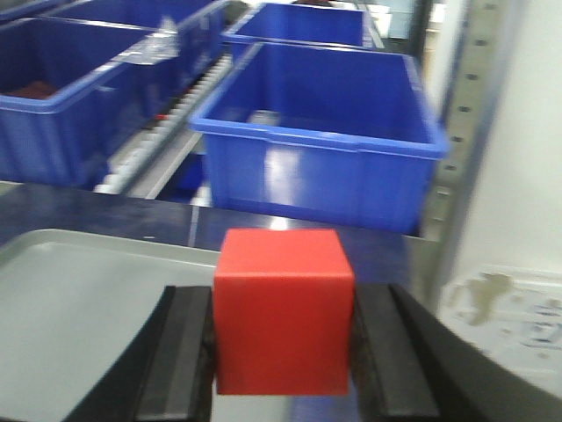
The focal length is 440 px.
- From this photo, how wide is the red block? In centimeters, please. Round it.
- 3 cm
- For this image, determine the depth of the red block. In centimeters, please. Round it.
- 11 cm
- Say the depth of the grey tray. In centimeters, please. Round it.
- 48 cm
